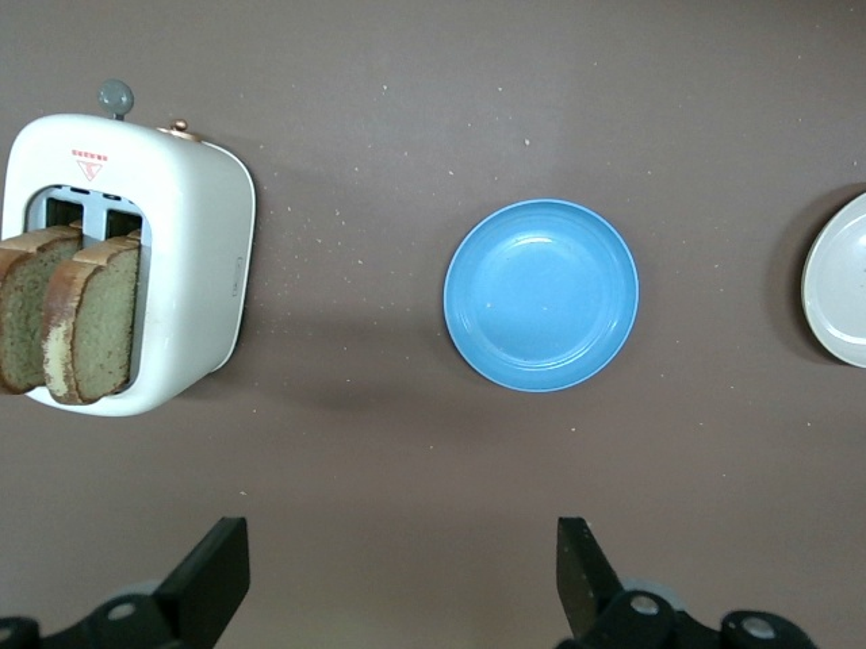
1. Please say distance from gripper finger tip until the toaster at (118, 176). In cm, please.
33.7
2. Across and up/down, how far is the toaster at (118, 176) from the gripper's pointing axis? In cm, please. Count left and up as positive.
[21.3, 15.2]
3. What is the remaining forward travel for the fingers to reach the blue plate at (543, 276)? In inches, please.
15.3
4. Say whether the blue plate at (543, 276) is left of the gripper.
nope
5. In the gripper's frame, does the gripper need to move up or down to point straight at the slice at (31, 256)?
up
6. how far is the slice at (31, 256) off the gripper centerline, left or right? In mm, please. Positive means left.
249
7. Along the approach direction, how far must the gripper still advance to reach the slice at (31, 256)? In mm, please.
175
